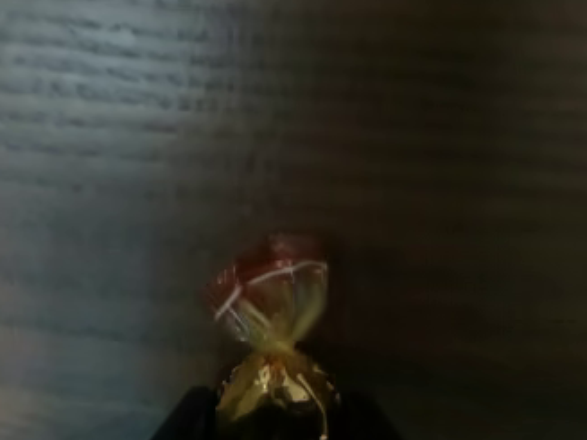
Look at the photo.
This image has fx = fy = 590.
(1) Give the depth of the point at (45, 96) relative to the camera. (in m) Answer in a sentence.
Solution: The point at (45, 96) sits 0.090 meters from the camera.
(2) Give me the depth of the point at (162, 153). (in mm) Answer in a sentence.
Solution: Looking through the camera, the point at (162, 153) is about 93 millimeters away.
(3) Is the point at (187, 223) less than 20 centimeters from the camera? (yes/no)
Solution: Yes
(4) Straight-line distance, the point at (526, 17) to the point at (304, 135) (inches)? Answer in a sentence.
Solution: The straight-line distance between the point at (526, 17) and the point at (304, 135) is 1.5 inches.
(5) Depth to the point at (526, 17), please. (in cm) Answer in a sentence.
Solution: The point at (526, 17) lies at roughly 8.9 centimeters from the camera.
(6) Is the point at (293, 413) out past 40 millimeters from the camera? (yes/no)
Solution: Yes
